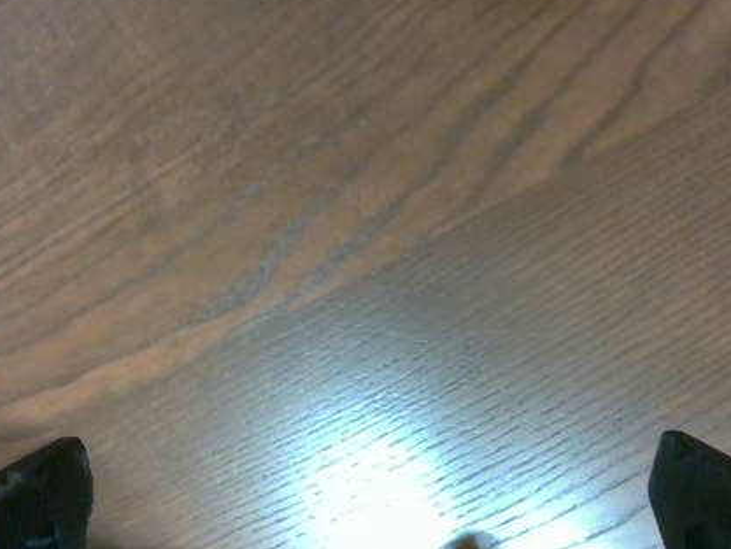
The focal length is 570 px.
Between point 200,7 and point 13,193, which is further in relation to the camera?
point 13,193

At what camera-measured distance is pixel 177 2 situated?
255mm

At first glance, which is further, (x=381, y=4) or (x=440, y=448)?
(x=440, y=448)

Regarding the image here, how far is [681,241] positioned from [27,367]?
1.054 feet

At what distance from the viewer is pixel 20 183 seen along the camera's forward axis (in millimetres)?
275

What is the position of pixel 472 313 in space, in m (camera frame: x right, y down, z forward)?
(0.050, 0.018, 0.263)

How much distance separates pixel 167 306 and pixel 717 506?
0.25 meters

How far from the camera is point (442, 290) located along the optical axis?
10.36 inches

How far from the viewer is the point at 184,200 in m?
0.27

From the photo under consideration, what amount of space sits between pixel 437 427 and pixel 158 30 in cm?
22.5

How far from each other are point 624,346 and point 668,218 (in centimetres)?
6.0

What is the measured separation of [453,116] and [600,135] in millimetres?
64

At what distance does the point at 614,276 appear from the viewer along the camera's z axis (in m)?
0.26

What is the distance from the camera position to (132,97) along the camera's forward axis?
10.38 inches

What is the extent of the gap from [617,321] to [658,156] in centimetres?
7.5

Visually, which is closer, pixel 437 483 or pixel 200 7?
pixel 200 7

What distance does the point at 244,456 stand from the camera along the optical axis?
0.28 meters

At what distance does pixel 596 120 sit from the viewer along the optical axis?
24.6cm

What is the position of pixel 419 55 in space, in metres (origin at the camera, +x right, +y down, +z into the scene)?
(0.024, -0.096, 0.249)

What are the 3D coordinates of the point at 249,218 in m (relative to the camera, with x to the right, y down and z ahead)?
(-0.054, -0.026, 0.267)

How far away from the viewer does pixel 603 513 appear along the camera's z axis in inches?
10.68
